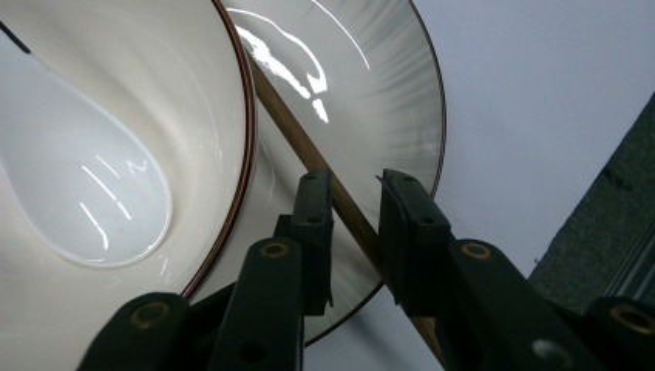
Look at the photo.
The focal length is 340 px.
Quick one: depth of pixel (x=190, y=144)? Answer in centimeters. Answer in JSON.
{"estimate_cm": 12.1}
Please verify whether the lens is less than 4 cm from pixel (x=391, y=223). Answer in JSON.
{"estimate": false}
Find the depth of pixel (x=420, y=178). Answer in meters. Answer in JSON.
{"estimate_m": 0.131}
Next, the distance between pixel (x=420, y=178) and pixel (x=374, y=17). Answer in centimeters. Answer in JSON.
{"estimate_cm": 6.8}
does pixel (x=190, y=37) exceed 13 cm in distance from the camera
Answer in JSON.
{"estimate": false}
